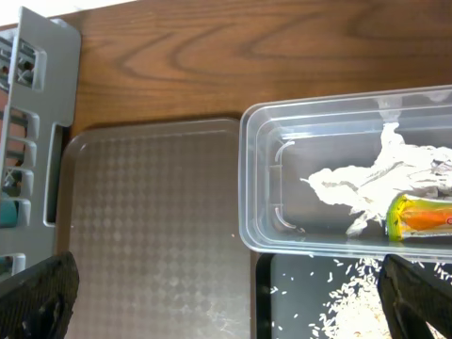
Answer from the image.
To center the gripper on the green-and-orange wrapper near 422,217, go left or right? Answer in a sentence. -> The green-and-orange wrapper near 422,217 lies to the gripper's right.
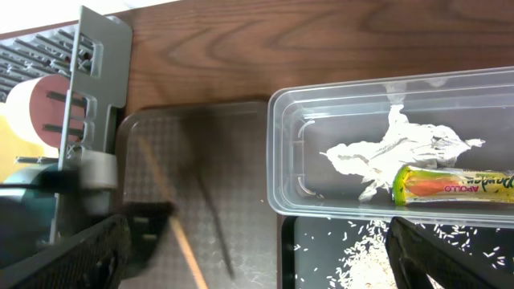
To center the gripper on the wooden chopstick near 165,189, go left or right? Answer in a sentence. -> The wooden chopstick near 165,189 lies to the gripper's left.
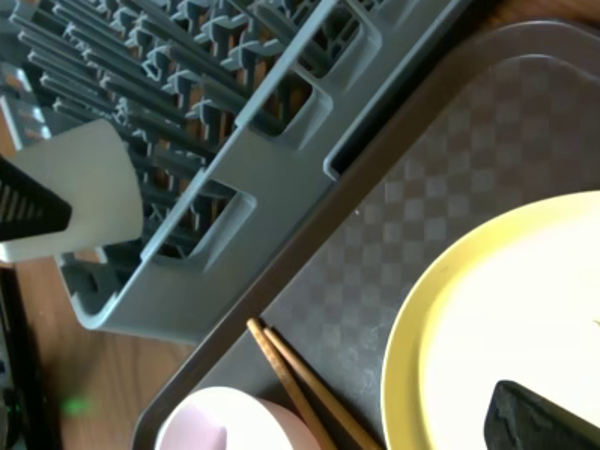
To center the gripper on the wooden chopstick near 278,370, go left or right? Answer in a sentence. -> The wooden chopstick near 278,370 lies to the gripper's right.
